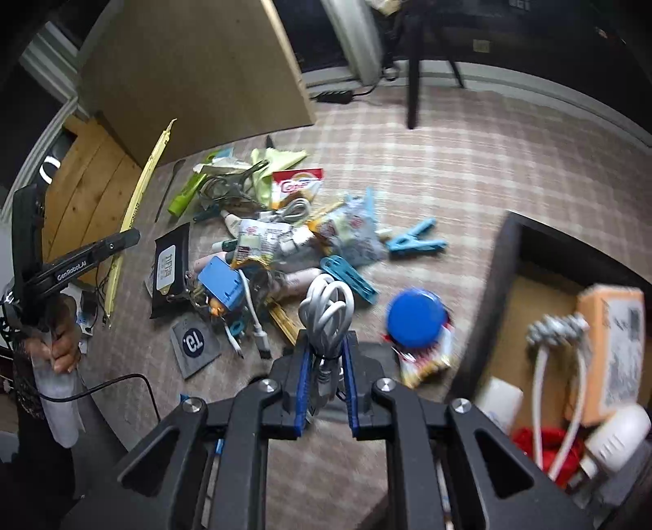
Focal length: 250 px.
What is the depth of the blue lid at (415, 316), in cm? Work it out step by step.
Actual span ≈ 4.8 cm
Edges: (401, 345), (429, 291)
Span in pixels = sqrt((429 - 401)^2 + (345 - 291)^2) = 61 px
Depth = focal length * actual span / span in pixels = 250 * 4.8 / 61 = 19.7 cm
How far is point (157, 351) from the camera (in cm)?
28.5
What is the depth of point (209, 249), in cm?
31.1
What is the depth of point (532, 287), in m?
0.166
